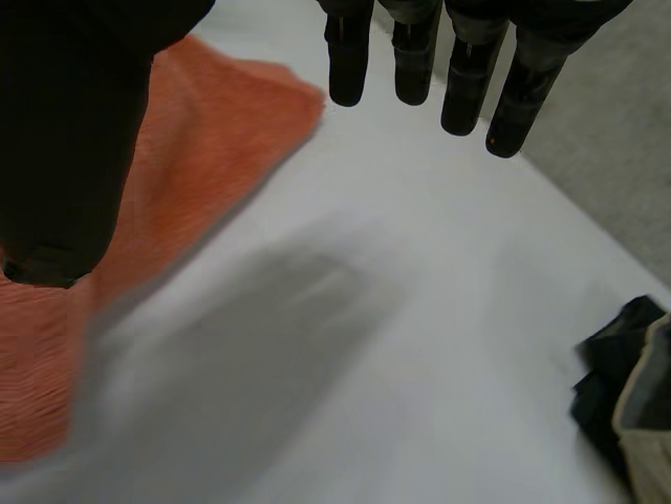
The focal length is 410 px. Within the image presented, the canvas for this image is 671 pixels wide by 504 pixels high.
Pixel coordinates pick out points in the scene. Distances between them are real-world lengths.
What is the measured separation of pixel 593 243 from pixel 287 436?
0.550 metres

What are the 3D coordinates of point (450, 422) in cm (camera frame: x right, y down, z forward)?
(7.4, 10.9, 25.9)

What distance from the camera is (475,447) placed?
0.256 m

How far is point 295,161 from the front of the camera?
349 millimetres

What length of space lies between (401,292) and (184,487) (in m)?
0.193

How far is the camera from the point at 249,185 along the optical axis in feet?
0.986

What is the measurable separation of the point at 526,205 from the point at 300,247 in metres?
0.376

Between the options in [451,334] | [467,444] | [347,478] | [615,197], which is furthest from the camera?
[615,197]

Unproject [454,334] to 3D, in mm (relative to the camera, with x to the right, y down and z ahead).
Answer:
(92, 65, 311)

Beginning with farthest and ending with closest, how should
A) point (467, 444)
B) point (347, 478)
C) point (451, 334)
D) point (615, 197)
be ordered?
point (615, 197) > point (451, 334) > point (467, 444) > point (347, 478)

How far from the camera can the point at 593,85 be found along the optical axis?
23.00 inches

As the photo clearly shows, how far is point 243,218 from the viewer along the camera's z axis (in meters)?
0.283

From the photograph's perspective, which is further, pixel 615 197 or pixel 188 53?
pixel 615 197

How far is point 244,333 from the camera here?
230mm

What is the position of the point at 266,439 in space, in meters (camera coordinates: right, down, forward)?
(-0.032, 0.093, 0.200)

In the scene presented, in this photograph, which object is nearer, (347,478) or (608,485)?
(347,478)

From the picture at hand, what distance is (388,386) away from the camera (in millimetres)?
253

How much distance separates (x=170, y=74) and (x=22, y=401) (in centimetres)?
25.2

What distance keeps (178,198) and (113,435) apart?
0.140 meters

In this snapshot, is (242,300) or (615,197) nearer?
(242,300)

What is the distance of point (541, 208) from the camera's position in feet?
1.840

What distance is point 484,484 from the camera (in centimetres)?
24.3

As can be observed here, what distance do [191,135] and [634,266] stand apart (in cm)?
63.7
